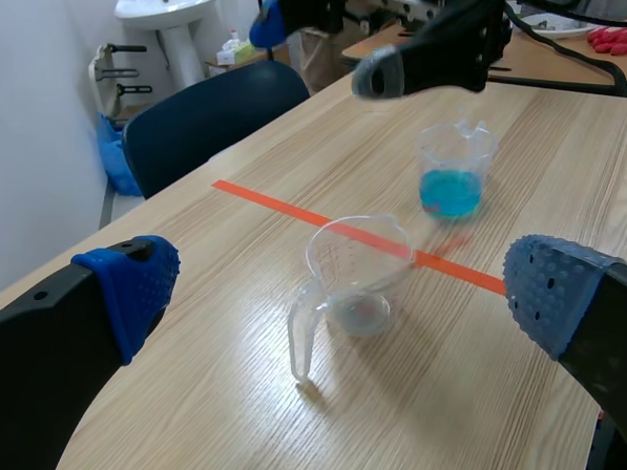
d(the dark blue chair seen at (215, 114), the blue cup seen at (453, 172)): 50.4 cm
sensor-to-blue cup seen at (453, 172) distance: 47.2 cm
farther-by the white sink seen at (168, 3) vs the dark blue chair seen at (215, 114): 150.1 cm
